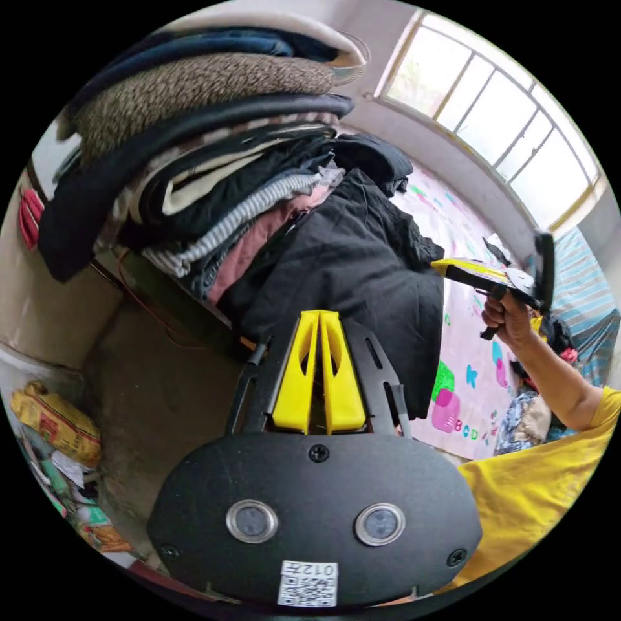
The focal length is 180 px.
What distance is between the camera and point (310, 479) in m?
0.040

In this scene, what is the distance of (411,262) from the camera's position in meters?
0.290

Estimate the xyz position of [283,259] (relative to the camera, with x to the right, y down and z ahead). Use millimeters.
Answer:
(-35, -72, 217)

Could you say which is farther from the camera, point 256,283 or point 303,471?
point 256,283

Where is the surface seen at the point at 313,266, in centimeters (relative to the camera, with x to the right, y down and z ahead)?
(0.2, -6.3, 22.4)

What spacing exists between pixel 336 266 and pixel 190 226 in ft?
0.581

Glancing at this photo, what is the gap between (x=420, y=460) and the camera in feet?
0.134

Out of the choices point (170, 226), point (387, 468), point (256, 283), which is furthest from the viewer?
point (256, 283)

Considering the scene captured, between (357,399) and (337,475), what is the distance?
33 millimetres

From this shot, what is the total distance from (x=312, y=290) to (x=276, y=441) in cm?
18.2

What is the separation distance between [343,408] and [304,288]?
0.550 feet

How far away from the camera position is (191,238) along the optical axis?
0.489 feet

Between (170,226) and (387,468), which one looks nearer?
(387,468)

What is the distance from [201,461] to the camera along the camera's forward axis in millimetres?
40

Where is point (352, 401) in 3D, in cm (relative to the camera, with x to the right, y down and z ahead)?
(1.7, 3.4, 6.8)

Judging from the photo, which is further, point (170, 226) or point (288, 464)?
point (170, 226)

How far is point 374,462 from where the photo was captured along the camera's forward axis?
4.3cm

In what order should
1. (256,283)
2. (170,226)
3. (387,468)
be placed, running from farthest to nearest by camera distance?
1. (256,283)
2. (170,226)
3. (387,468)

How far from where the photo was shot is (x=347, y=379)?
77 millimetres

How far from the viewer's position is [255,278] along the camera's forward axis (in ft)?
0.730

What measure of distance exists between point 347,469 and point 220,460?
3.9 centimetres

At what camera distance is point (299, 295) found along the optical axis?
0.699 feet
